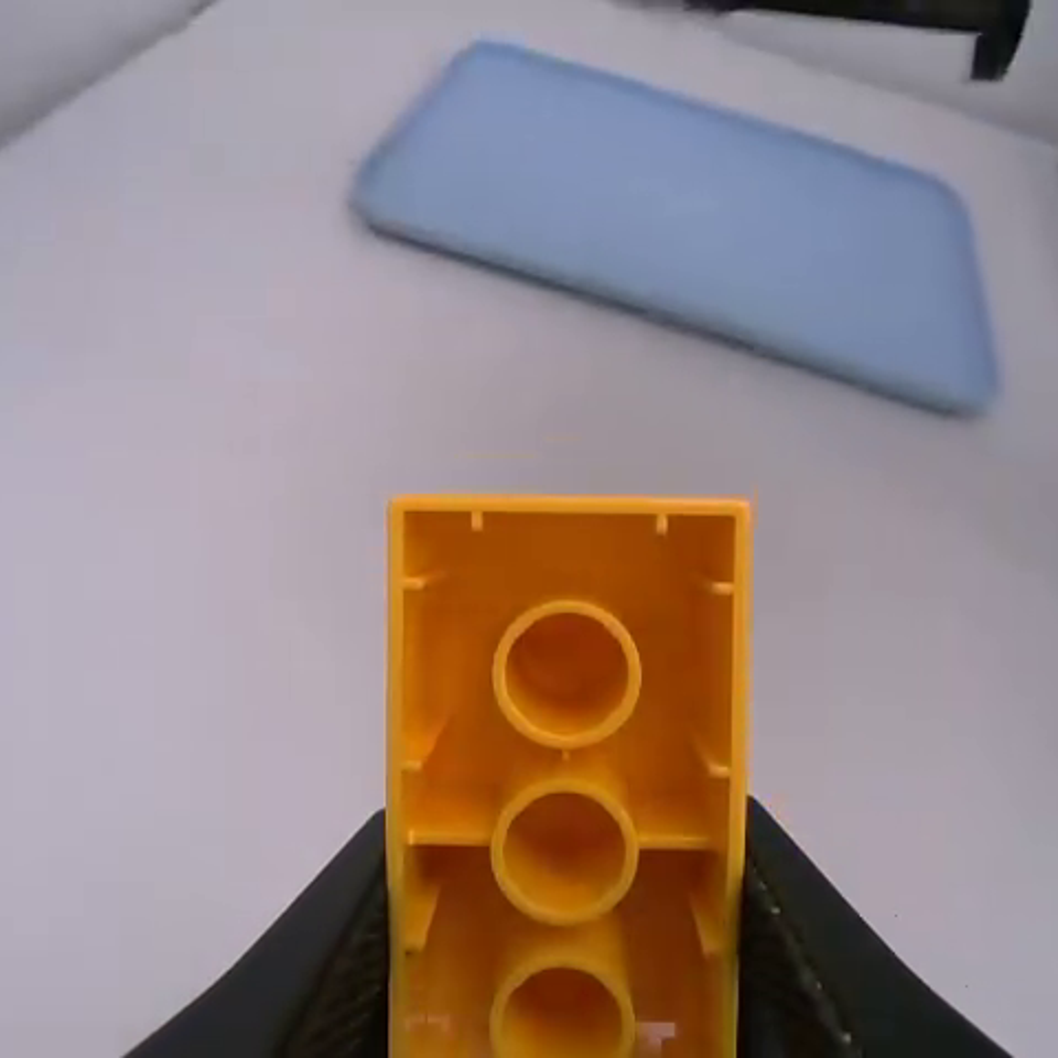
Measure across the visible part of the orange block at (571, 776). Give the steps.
Actual size ≈ 3.4 cm
Endpoints: (386, 776), (746, 776)
Size in pixels = 746 − 386 = 360 px
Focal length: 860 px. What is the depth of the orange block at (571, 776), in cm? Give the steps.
Distance = focal length × actual size ÷ size in pixels = 860 × 3.4 ÷ 360 = 8.1 cm
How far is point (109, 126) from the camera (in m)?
0.482
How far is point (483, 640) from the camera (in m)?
0.089
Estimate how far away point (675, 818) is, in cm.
8.7
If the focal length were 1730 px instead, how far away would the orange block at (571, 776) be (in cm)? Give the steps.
Distance = focal length × actual size ÷ size in pixels = 1730 × 3.4 ÷ 360 = 16.3 cm
